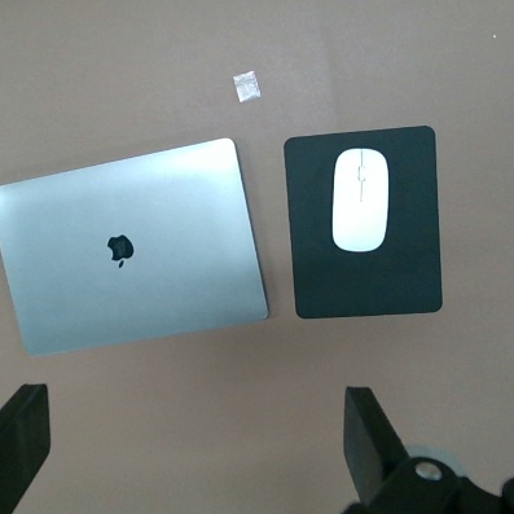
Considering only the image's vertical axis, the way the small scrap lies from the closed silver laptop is up.
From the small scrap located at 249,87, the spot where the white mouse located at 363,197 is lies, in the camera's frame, 12.6 cm right, 12.2 cm down and 0.3 cm back.
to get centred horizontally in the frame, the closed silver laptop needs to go right.
